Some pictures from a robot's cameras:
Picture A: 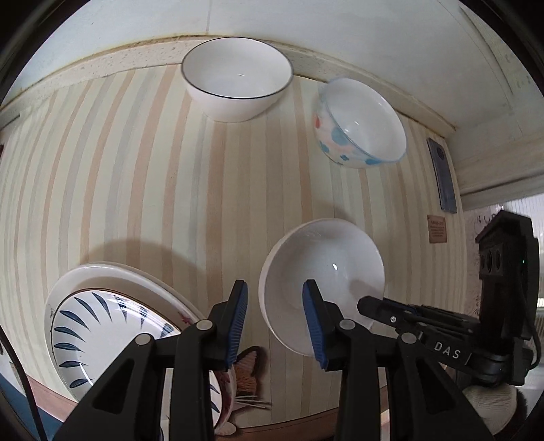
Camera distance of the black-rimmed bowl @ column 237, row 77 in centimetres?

21.6 cm

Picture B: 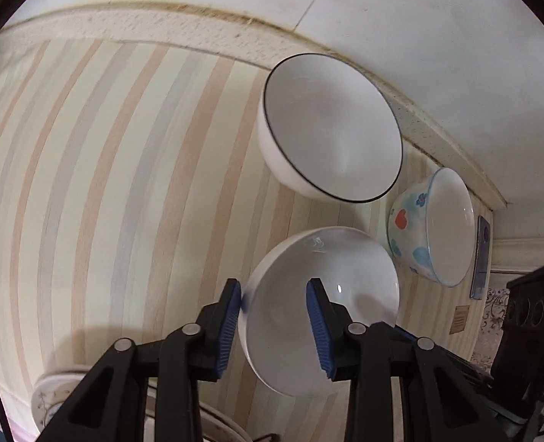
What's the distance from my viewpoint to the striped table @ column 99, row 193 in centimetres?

15.7 cm

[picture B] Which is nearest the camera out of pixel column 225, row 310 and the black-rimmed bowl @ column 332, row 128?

pixel column 225, row 310

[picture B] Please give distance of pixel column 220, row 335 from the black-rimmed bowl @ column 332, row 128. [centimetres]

19.8 cm

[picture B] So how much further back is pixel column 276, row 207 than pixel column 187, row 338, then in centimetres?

14.3 cm

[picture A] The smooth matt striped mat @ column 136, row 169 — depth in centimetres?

19.0 cm

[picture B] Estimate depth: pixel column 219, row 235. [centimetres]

19.0 cm

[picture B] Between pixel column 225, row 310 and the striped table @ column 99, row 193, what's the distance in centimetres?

15.6 cm

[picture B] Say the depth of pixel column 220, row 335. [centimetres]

7.2 cm

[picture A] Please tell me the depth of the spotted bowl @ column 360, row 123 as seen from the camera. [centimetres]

26.9 cm

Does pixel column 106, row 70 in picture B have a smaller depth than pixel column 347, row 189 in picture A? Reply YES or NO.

YES

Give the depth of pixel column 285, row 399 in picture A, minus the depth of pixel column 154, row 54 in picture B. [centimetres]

3.2 cm

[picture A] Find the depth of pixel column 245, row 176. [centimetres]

22.8 cm

